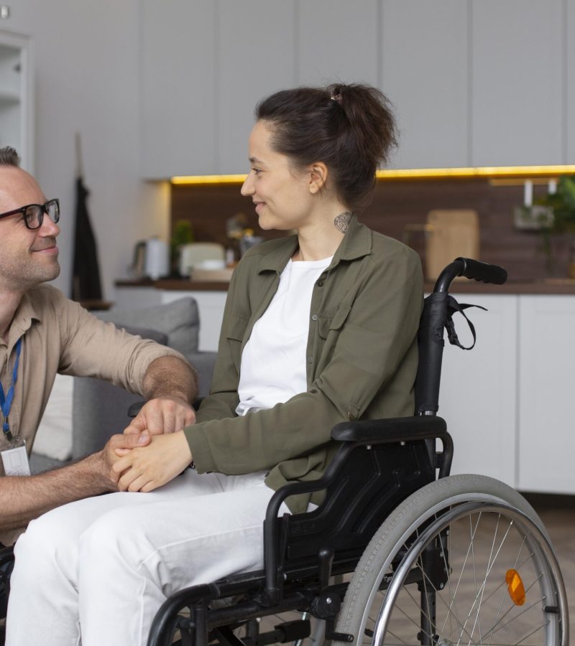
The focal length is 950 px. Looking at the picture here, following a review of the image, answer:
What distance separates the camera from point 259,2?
17.5 feet

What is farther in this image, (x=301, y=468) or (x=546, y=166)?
(x=546, y=166)

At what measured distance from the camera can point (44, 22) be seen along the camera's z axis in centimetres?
505

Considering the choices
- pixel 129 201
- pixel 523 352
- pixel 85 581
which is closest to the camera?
pixel 85 581

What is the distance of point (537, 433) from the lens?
3.88 m

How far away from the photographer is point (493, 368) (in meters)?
3.93

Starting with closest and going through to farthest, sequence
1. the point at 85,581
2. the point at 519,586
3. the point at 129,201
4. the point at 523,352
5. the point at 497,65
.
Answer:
the point at 85,581
the point at 519,586
the point at 523,352
the point at 497,65
the point at 129,201

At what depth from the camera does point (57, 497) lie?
1.64 m

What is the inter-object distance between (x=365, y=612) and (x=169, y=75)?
4.59 metres

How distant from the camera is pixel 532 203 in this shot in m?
5.07

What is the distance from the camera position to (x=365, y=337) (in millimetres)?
1611

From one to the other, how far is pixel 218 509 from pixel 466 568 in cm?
196

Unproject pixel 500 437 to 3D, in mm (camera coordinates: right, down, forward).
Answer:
(885, 476, 3932)

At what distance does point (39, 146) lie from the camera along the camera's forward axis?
5.07 metres

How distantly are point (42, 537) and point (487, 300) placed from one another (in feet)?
9.24

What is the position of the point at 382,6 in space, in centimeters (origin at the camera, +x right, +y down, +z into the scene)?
(51, -169, 504)

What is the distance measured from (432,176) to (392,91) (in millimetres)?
577

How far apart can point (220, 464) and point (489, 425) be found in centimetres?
259

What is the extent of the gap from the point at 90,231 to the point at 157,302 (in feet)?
2.03

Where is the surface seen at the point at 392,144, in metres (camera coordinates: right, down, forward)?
(0.20, -0.34, 1.83)

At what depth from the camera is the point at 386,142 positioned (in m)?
1.79

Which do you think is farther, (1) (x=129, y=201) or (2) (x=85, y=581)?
(1) (x=129, y=201)

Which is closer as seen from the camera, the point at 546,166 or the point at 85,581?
the point at 85,581
